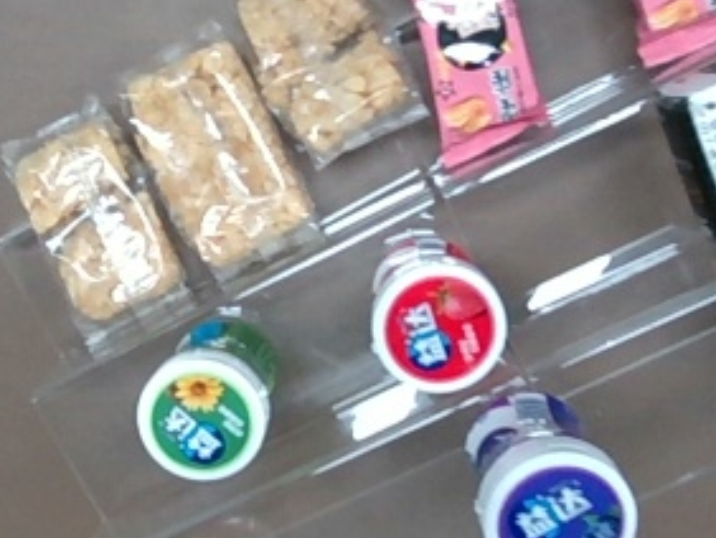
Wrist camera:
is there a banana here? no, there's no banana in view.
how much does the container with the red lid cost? can't tell from the photo
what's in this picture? some wrapped snacks and round, white-rimmed containers with colorful lids sitting on clear plastic shelves.
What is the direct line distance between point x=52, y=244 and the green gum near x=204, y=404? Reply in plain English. Roughly 16.0 centimetres.
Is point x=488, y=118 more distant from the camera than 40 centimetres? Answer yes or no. yes
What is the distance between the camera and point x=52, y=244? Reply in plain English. It's 51.3 centimetres away.
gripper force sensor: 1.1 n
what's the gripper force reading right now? the gripper force sensor reads 1.1 n.
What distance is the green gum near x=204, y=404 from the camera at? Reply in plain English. Maybe 40.7 centimetres.
